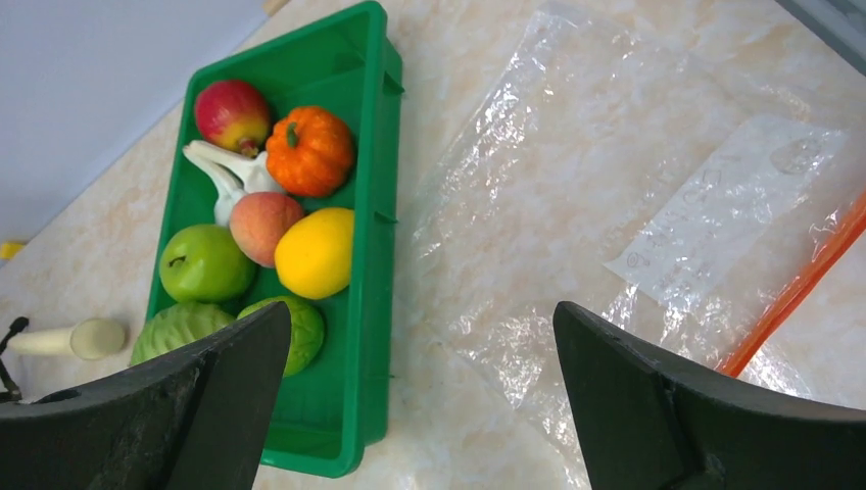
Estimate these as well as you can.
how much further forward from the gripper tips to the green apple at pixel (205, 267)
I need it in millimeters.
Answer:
Still 154 millimeters.
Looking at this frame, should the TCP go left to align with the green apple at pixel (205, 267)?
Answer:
Yes.
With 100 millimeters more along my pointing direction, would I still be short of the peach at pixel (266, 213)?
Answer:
Yes.
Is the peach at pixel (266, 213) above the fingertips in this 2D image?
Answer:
Yes.
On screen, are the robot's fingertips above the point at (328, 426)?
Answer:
Yes.
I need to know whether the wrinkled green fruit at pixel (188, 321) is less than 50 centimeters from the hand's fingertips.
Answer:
Yes.
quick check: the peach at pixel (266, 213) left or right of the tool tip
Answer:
Should be left.
